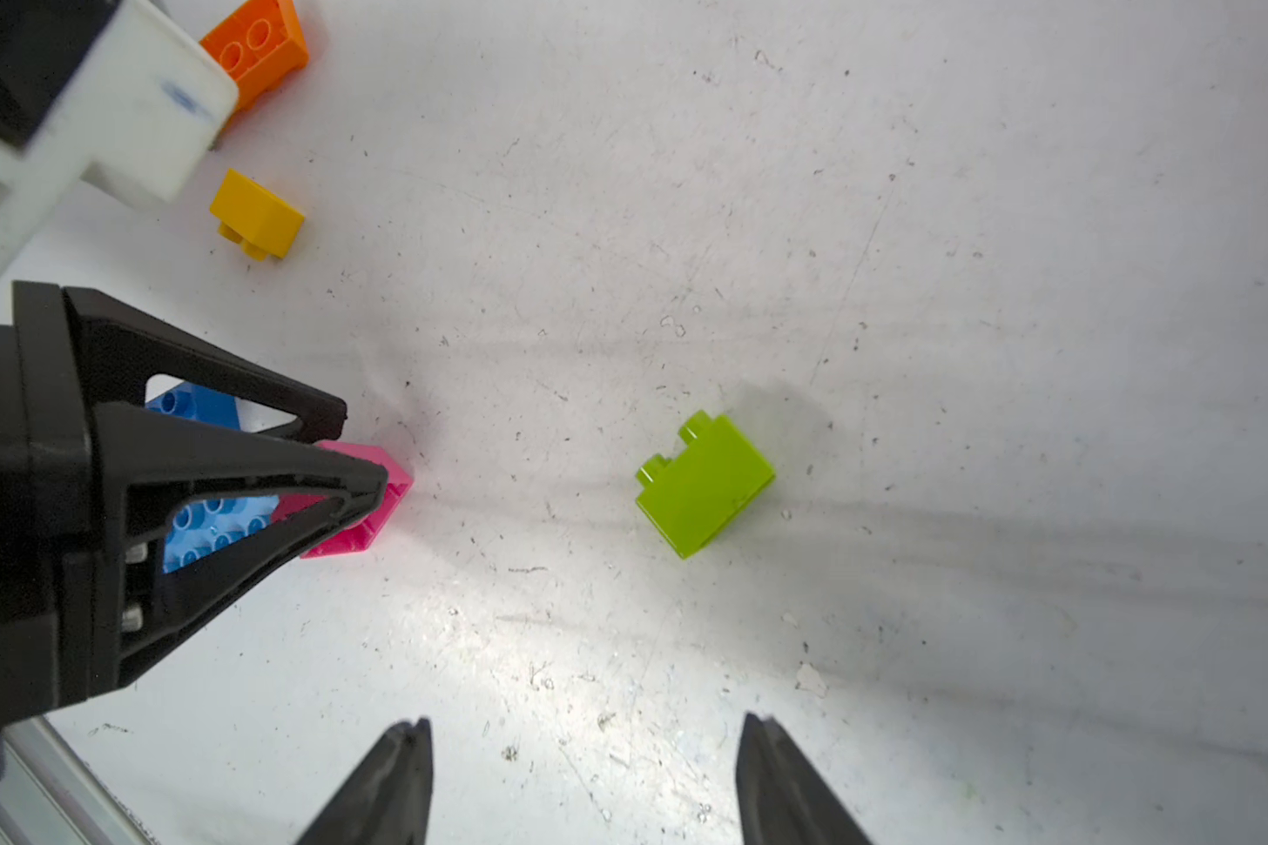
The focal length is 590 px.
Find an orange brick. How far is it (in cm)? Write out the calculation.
Position in the image: (255, 44)
Opposite edges: (233, 14), (282, 79)
Size in the image = √((282 - 233)² + (79 - 14)²) = 81 px
Real size ≈ 3.5 cm
Depth = focal length · real size / size in the image = 590 · 3.5 / 81 = 25.5 cm
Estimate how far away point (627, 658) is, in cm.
18.0
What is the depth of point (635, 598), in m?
0.181
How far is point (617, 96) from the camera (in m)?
0.202
